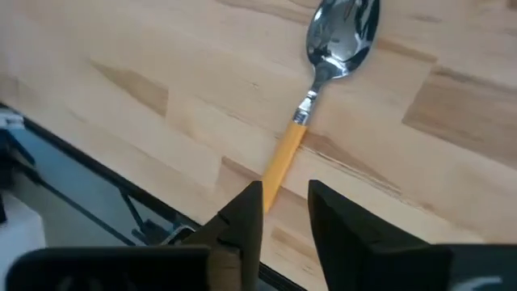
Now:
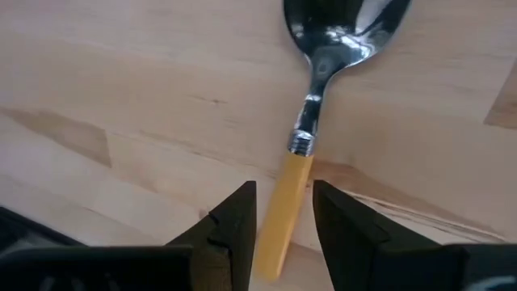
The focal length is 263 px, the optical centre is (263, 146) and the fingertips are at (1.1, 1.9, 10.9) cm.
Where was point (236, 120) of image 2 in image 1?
[263, 98]
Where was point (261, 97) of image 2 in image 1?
[281, 86]
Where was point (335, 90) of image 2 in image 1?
[325, 91]
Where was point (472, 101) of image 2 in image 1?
[396, 110]
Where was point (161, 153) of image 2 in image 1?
[206, 112]
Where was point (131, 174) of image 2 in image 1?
[178, 124]
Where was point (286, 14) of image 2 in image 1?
[307, 40]
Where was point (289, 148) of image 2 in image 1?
[293, 119]
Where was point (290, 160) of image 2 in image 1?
[292, 127]
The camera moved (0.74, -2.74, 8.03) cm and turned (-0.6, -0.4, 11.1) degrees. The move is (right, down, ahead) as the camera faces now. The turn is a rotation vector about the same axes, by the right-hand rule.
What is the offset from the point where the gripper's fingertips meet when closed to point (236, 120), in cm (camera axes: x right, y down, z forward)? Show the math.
Same point in image 1: (263, 98)
Lens distortion: small
Without the rotation = (263, 98) rotated by (0.6, 0.4, -11.1) degrees = (255, 96)
Disparity in y = 96 − 120 = -24 px
Pixels from centre = 96 − 146 = -50 px
Depth = (focal length × move down − pixels from centre × move ahead) ÷ disparity = (263 × (-2.74) − (-50) × 8.03) ÷ (-24) = (-720.62 − (-401.5)) ÷ (-24) = -319.12 ÷ (-24) = 13.3 cm
Right of the camera = (x − centre x) × depth ÷ focal length = (236 − 263) × 13.3 ÷ 263 = -1.4 cm
Down from the camera = (y − centre y) × depth ÷ focal length = (120 − 146) × 13.3 ÷ 263 = -1.3 cm
From the fingertips = (right, down, depth) − fingertips = (-1.4, -1.3, 13.3) − (1.1, 1.9, 10.9) = (-2.5, -3.2, 2.4) cm
Would the fingertips close on that exact spot? no
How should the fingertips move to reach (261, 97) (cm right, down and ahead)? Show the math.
Same point in image 1: (281, 86)
Lens distortion: small
Without the rotation = (281, 86) rotated by (0.6, 0.4, -11.1) degrees = (271, 81)
Disparity in y = 81 − 97 = -16 px
Pixels from centre = 81 − 146 = -65 px
Depth = (focal length × move down − pixels from centre × move ahead) ÷ disparity = (263 × (-2.74) − (-65) × 8.03) ÷ (-16) = (-720.62 − (-521.95)) ÷ (-16) = -198.67 ÷ (-16) = 12.4 cm
Right of the camera = (x − centre x) × depth ÷ focal length = (261 − 263) × 12.4 ÷ 263 = -0.1 cm
Down from the camera = (y − centre y) × depth ÷ focal length = (97 − 146) × 12.4 ÷ 263 = -2.3 cm
From the fingertips = (right, down, depth) − fingertips = (-0.1, -2.3, 12.4) − (1.1, 1.9, 10.9) = (-1.2, -4.2, 1.5) cm
Would the fingertips close on that exact spot? no
